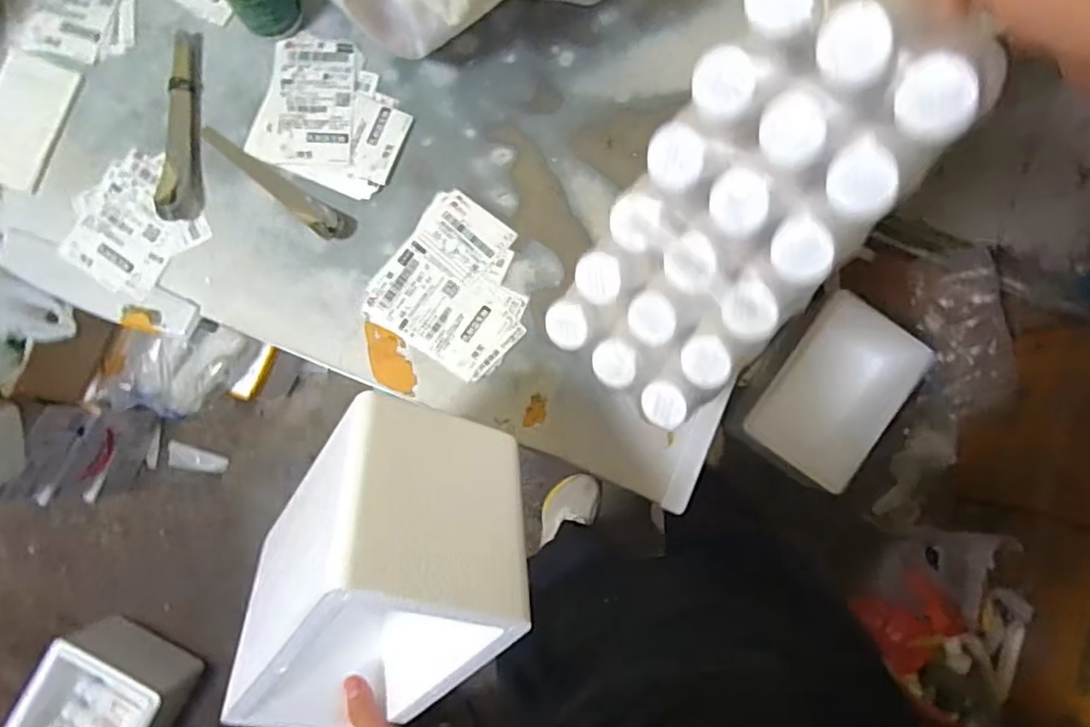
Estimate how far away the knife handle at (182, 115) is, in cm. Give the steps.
Edge pixels: (178, 32), (178, 221)
True span ≈ 19.1 cm
Apparent span = 221 - 32 = 189 px
Focal length ≈ 640 px
Depth = focal length × true span / apparent span = 640 × 19.1 / 189 = 64.7 cm
